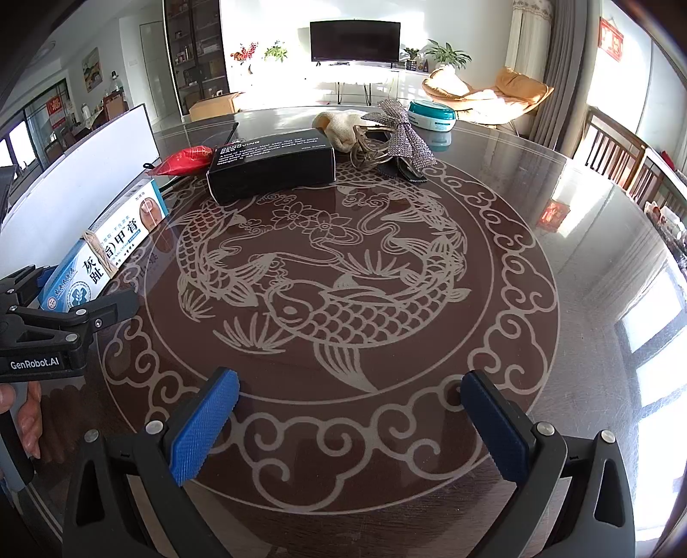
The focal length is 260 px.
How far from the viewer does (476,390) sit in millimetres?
93

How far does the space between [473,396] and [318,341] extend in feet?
0.248

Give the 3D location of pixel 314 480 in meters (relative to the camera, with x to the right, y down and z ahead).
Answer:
(-0.014, 0.076, 0.087)

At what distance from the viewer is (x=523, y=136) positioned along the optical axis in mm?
1744

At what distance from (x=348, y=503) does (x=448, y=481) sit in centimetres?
4.2

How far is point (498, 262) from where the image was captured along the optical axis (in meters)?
0.158

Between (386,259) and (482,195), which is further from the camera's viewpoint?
(482,195)

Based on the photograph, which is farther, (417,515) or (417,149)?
(417,149)

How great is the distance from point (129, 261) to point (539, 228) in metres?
0.354

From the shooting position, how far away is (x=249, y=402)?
0.107 meters

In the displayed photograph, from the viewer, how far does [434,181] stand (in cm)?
21.7

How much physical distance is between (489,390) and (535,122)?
8.989 feet

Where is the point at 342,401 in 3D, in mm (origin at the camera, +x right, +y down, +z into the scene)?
(-2, 46, 108)

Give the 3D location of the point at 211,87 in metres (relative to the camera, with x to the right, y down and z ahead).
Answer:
(-1.573, -2.393, 2.040)

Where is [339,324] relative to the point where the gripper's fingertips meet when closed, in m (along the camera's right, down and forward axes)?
(-0.005, -0.022, 0.002)

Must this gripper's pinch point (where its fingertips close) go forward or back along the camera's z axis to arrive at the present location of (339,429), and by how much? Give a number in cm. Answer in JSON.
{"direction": "back", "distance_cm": 2.8}

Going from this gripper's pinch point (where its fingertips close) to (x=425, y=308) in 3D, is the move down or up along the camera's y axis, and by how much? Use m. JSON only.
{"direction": "up", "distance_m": 0.029}

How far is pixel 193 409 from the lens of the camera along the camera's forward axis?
0.073 metres

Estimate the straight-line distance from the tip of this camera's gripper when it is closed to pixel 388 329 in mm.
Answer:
27

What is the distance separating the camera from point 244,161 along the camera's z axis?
0.175 meters

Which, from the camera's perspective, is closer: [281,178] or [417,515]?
[417,515]

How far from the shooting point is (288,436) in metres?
0.099

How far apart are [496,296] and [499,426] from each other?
0.296 ft

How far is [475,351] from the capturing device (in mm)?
121

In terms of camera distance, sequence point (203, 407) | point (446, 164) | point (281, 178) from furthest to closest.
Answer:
point (446, 164)
point (281, 178)
point (203, 407)

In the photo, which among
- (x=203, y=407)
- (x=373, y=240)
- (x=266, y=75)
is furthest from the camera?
(x=266, y=75)

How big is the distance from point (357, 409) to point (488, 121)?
189.9cm
